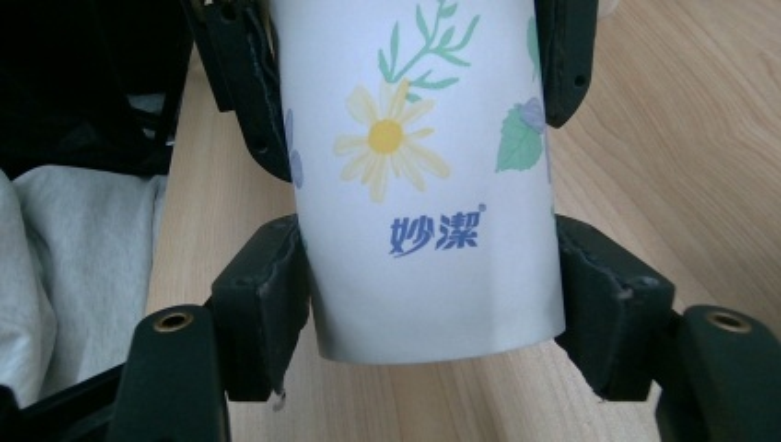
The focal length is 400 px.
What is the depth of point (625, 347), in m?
0.067
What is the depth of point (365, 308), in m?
0.073
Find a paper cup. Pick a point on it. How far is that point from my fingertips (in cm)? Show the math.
Where the fingertips would meet: pixel (421, 244), depth ≈ 11.2 cm
Paper cup: pixel (411, 74), depth ≈ 6.5 cm
Forward = object depth − fingertip depth = 6.5 − 11.2 = -4.7 cm
Right of the fingertips ≈ -0.5 cm
Down from the fingertips ≈ -3.0 cm
Total distance = √(forward² + right² + down²) = √((-4.7)² + (-0.5)² + (-3.0)²) = 5.6 cm
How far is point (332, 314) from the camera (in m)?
0.078
